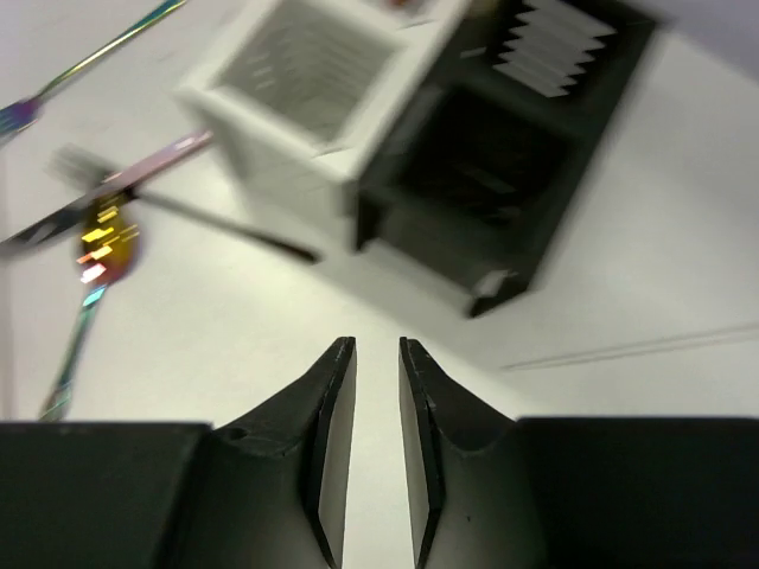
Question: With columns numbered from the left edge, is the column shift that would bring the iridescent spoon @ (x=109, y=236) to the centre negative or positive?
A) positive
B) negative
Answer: A)

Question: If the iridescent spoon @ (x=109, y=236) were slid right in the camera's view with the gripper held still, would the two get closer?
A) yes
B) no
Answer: A)

